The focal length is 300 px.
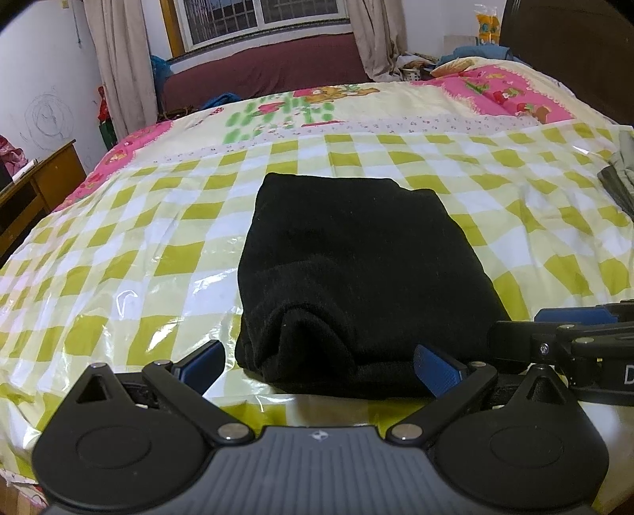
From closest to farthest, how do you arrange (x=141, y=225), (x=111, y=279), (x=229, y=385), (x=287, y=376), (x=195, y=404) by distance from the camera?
(x=195, y=404) < (x=287, y=376) < (x=229, y=385) < (x=111, y=279) < (x=141, y=225)

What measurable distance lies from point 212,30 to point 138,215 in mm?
2326

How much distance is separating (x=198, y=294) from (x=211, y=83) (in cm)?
216.4

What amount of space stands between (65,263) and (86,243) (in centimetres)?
5.7

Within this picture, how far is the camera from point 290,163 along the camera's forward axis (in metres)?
0.494

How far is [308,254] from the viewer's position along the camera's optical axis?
0.206 metres

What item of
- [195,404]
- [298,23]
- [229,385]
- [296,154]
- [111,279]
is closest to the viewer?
[195,404]

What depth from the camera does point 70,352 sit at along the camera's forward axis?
0.784 feet

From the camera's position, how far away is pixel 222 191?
450mm

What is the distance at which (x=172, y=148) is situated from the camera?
2.321ft

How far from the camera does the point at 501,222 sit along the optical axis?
0.985 ft

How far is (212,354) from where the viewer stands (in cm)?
12.6

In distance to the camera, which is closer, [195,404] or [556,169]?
[195,404]

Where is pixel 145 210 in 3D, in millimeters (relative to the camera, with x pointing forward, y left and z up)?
(426, 289, 108)

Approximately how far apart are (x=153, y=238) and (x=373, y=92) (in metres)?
0.885

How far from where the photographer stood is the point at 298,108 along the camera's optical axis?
79.1 cm

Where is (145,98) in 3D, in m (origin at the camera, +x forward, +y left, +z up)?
(1.677, 1.323, 1.356)

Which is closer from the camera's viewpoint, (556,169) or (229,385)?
(229,385)

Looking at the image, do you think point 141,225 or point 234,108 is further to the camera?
point 234,108

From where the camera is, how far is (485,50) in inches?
33.06

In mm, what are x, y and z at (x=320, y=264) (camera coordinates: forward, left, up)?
(189, -2, 7)

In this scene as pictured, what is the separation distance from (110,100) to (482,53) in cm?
249.2

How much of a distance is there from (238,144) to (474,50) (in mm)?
1168
